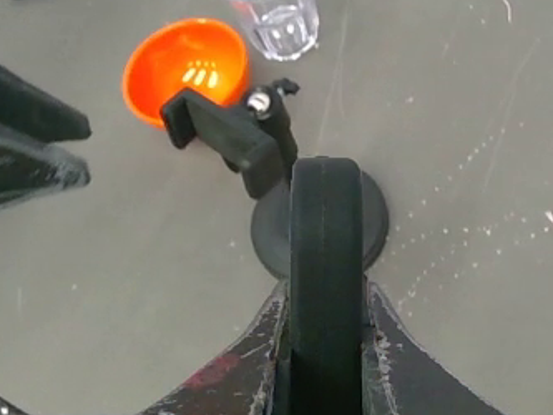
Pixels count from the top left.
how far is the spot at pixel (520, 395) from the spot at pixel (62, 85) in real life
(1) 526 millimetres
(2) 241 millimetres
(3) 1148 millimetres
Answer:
1
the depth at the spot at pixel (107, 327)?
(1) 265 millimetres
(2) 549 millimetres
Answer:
2
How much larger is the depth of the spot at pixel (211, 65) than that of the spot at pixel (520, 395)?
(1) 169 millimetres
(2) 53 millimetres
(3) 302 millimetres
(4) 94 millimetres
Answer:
1
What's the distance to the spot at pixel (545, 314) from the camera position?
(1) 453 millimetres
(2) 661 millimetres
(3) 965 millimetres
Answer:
1
